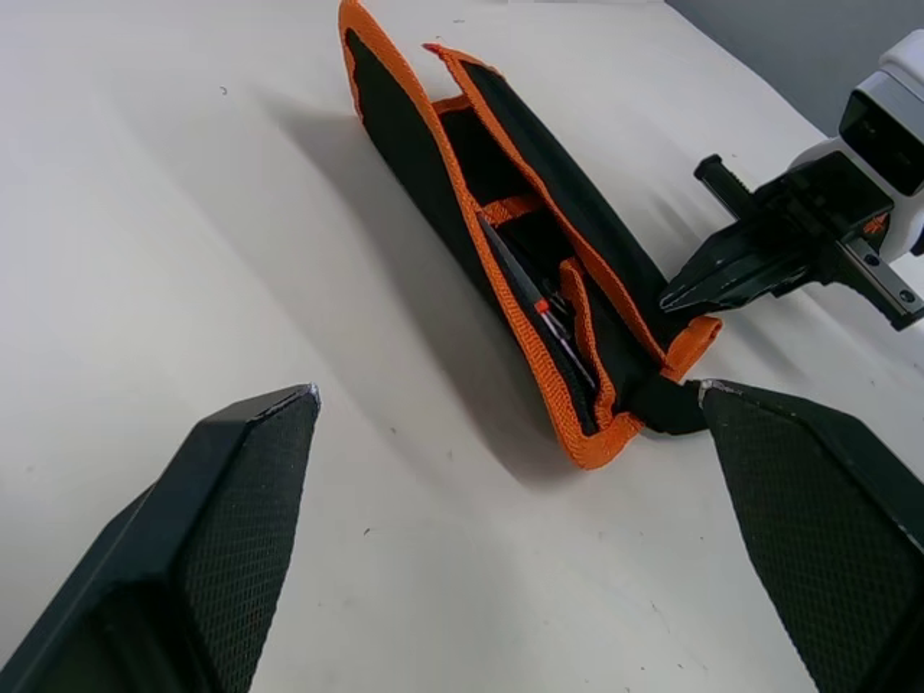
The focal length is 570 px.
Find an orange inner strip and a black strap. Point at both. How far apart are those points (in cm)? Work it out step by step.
Orange inner strip: at (572, 282), depth: about 20.4 cm
Black strap: at (661, 403), depth: about 20.4 cm
Offset across the image: about 5.4 cm
Depth offset = 20.4 - 20.4 = 0.0 cm
Straight-line distance = sqrt(offset across the image^2 + depth offset^2) = sqrt(5.4^2 + 0.0^2) = 5.4 cm
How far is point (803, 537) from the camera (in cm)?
7.3
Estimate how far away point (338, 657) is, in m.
0.12
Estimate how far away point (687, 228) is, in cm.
32.0
